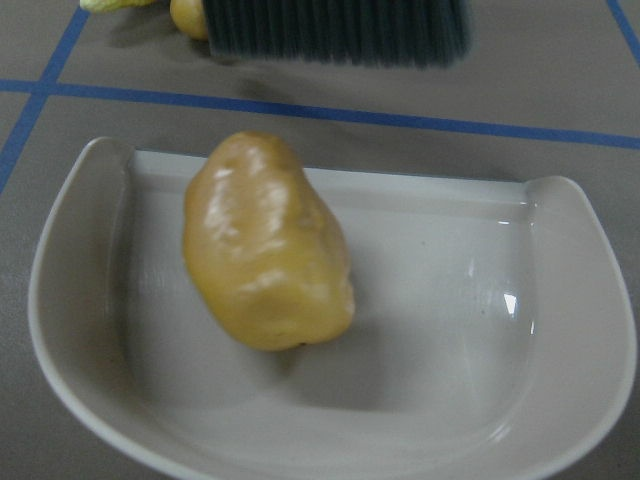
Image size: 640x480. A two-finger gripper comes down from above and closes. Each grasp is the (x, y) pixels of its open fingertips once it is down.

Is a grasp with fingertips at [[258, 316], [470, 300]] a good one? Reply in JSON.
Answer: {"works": false, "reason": "finger_hits_object"}

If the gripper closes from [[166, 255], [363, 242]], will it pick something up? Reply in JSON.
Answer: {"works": true}

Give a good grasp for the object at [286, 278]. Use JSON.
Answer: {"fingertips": [[161, 251], [369, 245]]}

